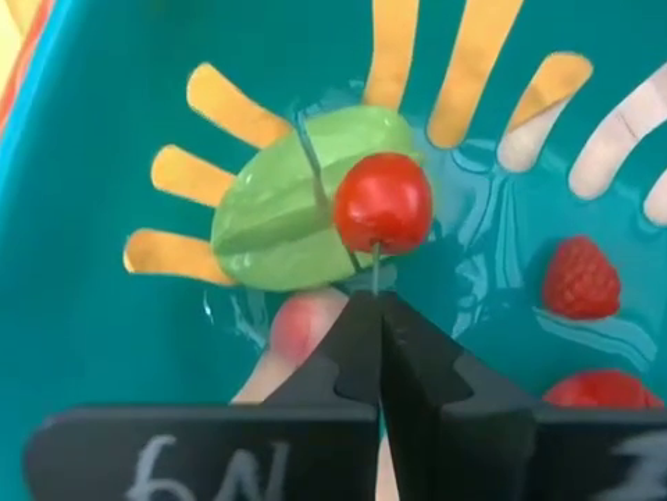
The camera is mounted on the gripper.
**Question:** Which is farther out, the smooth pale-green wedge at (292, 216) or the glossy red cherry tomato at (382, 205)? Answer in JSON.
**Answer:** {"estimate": "smooth pale-green wedge"}

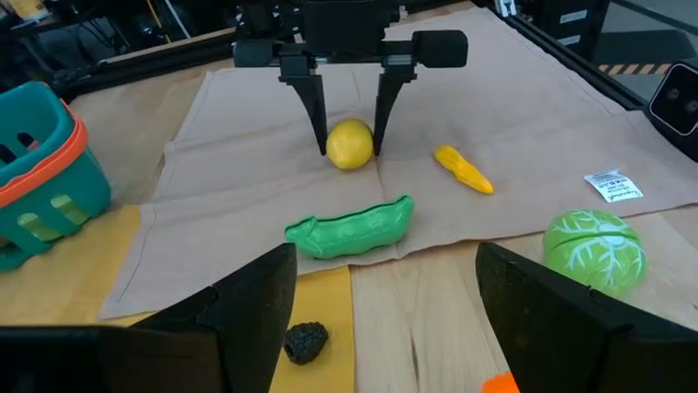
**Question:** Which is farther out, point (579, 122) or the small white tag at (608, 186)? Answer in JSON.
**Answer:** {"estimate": "point (579, 122)"}

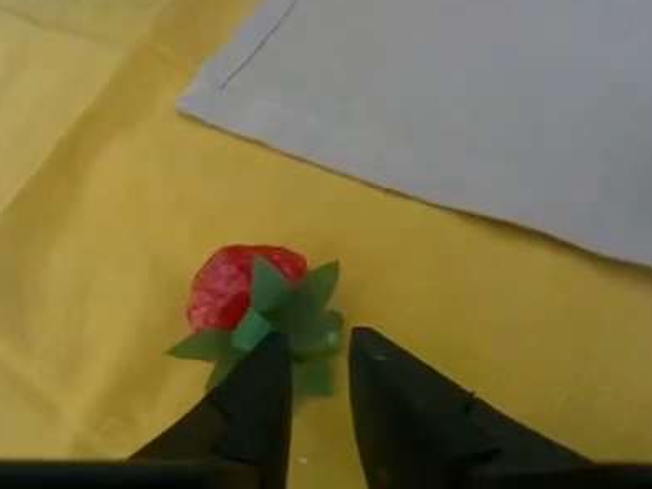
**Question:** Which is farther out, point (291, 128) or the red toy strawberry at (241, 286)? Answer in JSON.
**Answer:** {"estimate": "point (291, 128)"}

